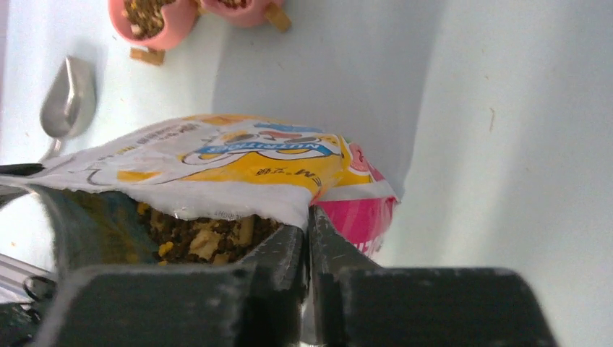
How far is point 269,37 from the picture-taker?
0.447 metres

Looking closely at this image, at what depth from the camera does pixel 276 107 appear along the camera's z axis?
1.470 feet

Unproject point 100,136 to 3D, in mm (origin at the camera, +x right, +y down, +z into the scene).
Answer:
(-365, -66, 540)

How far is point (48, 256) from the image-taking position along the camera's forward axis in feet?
1.929

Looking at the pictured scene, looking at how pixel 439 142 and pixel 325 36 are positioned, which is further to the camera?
pixel 325 36

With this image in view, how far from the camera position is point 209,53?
18.69 inches

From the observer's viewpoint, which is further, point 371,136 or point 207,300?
point 371,136

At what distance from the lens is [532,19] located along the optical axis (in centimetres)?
35.7

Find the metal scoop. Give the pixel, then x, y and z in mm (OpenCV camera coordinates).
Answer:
(69,97), at (-416, -133, 534)

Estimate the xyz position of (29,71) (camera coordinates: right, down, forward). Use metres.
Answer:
(-0.526, -0.194, 0.581)

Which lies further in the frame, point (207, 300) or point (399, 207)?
point (399, 207)

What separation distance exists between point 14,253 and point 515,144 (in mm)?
885

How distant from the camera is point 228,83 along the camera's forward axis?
468 mm

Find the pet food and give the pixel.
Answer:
(209,235)

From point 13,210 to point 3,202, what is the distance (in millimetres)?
547

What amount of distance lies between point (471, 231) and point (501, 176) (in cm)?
7.5

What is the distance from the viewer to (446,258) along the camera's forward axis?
39.3cm

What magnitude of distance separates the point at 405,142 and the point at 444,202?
0.295ft

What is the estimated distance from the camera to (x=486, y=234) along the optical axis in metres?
0.379
